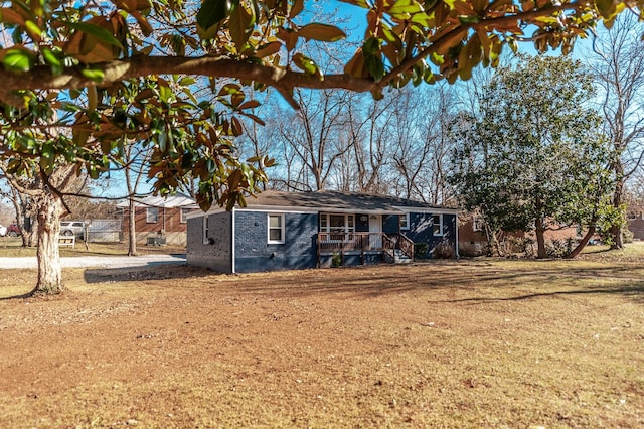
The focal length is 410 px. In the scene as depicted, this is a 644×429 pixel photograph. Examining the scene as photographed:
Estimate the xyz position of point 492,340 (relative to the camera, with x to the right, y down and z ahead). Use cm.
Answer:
(235, 174, 560)

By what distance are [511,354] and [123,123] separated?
4855mm

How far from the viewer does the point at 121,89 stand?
2525 millimetres

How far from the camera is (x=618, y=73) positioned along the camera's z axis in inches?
914

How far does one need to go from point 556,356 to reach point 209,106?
481 centimetres

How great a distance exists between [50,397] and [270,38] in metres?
3.71

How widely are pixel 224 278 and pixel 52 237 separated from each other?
19.8 feet

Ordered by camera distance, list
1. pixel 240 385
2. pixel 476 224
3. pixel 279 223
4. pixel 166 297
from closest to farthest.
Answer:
pixel 240 385 → pixel 166 297 → pixel 279 223 → pixel 476 224

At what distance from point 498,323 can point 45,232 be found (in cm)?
1009

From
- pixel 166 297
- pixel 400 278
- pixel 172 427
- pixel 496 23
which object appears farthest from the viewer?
pixel 400 278

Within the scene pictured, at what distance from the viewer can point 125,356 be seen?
5.01 meters

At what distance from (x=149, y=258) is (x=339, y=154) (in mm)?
15778

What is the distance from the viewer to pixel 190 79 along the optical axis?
9.48ft

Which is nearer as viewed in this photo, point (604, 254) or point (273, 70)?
point (273, 70)

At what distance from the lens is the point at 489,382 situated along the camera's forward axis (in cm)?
399

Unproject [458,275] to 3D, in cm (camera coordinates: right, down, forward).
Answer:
(466, 208, 1390)

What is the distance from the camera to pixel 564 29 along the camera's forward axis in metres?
2.75

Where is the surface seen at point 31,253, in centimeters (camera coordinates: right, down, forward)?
(-1789, 239, 2508)

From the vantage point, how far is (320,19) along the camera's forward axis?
8773 mm

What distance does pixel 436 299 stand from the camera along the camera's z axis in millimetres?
9156

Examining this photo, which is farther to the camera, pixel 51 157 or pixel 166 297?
pixel 166 297

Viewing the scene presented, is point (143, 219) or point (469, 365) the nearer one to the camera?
point (469, 365)

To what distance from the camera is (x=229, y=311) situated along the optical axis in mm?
8023
